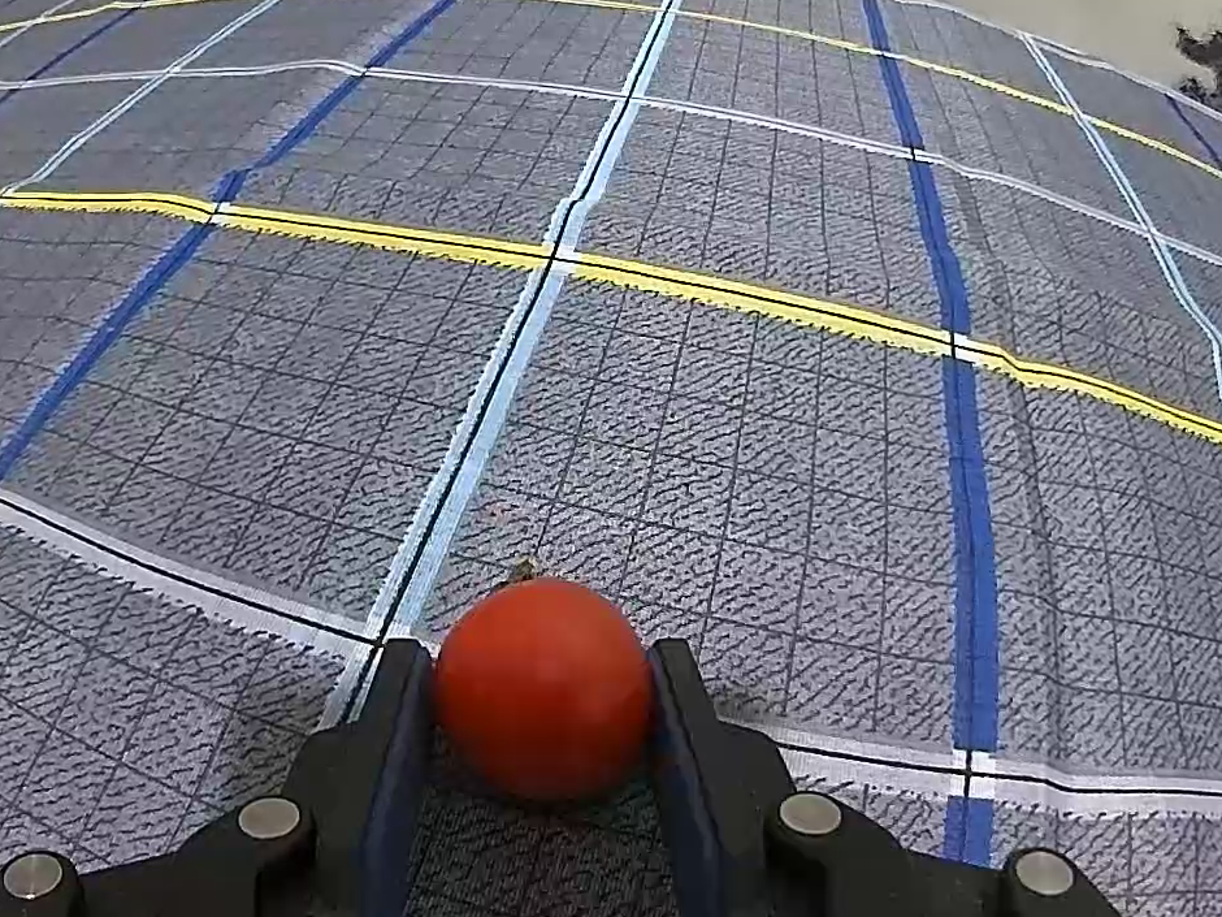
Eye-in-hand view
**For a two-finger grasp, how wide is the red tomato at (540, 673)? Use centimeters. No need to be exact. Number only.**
3

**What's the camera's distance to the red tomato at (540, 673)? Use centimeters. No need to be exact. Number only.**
10

